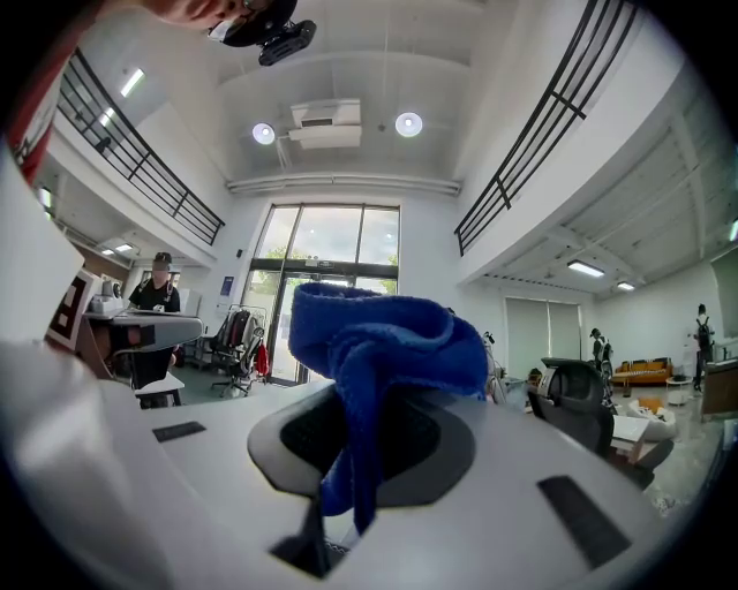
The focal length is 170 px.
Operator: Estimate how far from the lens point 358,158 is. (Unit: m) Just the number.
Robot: 3.90
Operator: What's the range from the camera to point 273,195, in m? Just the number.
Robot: 4.05
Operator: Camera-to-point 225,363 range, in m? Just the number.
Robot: 2.27
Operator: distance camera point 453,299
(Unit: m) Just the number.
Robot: 3.30
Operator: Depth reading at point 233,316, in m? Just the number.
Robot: 3.01
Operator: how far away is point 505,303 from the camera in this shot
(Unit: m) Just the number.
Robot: 3.31
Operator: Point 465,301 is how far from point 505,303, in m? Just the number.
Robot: 1.08
